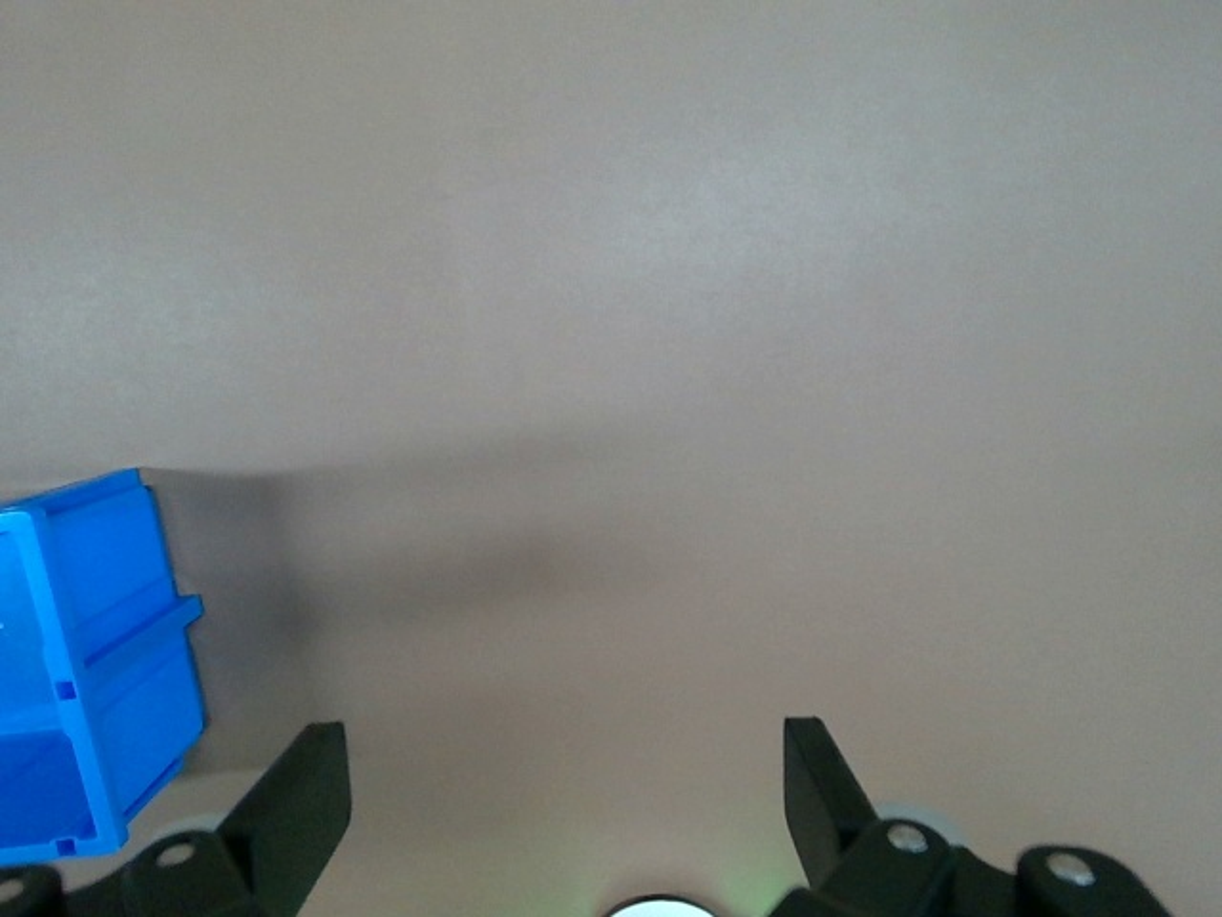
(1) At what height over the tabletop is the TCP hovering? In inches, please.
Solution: 17.5
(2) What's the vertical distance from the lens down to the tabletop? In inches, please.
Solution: 23.4
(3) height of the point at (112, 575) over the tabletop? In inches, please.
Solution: 3.0
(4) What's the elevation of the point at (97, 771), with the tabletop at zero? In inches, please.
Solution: 6.2
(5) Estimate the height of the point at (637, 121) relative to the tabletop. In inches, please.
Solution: 0.0
